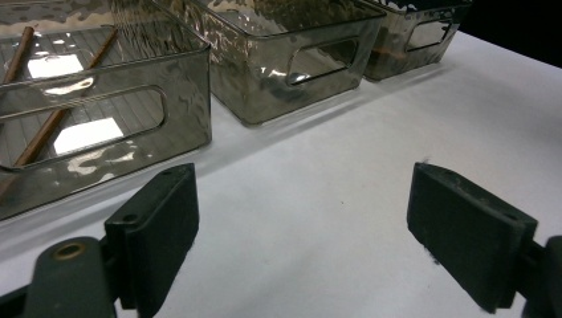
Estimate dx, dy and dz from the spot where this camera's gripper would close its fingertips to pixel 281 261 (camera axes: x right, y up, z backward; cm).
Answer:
(-0.9, -4.9, -4.6)

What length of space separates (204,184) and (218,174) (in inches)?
0.51

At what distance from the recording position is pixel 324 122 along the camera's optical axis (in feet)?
0.860

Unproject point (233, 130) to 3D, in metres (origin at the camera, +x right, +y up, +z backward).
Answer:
(-0.039, 0.024, -0.239)

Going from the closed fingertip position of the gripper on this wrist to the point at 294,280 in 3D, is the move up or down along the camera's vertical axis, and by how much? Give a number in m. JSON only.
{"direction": "down", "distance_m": 0.057}

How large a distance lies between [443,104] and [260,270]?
0.905 ft

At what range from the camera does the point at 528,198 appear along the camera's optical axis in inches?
8.68

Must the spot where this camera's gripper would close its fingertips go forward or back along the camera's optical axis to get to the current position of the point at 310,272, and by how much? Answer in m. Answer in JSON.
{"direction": "forward", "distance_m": 0.044}

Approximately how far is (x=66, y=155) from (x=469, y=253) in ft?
0.610

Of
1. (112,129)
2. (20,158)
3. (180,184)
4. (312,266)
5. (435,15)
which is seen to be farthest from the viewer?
(435,15)

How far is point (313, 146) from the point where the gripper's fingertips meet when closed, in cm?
12.5

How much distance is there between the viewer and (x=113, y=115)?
0.754 ft

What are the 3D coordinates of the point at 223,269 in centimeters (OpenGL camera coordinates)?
(-3.1, -5.9, -15.3)

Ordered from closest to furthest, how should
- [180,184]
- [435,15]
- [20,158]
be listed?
[180,184] → [20,158] → [435,15]

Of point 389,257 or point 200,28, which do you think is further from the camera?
point 200,28

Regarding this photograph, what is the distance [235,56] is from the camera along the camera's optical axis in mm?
213

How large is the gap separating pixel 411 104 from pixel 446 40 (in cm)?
13.0

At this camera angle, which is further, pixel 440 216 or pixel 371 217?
pixel 371 217

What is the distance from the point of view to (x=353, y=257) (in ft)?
0.547

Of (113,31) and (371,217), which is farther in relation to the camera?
(113,31)

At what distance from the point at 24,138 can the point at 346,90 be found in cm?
27.6

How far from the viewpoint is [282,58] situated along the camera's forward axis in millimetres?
215

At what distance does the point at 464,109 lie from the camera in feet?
1.024

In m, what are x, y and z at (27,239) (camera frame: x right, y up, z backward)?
(-0.135, -0.042, -0.152)

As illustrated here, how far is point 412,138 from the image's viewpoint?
260 mm

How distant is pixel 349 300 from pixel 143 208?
0.123 metres

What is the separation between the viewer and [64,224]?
16.0cm
